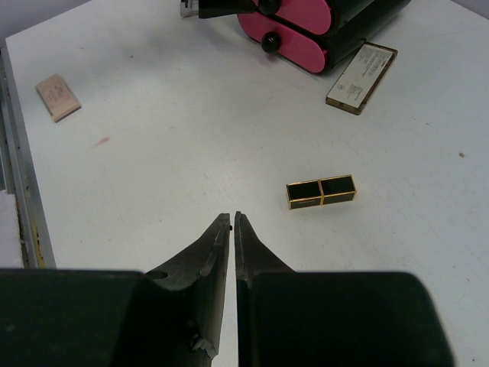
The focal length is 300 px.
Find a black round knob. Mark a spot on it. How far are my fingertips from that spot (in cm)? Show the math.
Where the fingertips would meet: at (232, 221), depth ≈ 14.9 cm
Black round knob: at (270, 41), depth ≈ 43.4 cm
Ahead = object depth − fingertip depth = 43.4 − 14.9 = 28.5 cm
Right of the fingertips ≈ 4.4 cm
Down from the fingertips ≈ -23.0 cm
Straight-line distance = √(ahead² + right² + down²) = √(28.5² + 4.4² + (-23.0)²) = 36.9 cm
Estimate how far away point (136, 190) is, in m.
0.391
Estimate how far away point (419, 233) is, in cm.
31.4
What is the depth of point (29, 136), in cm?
47.1
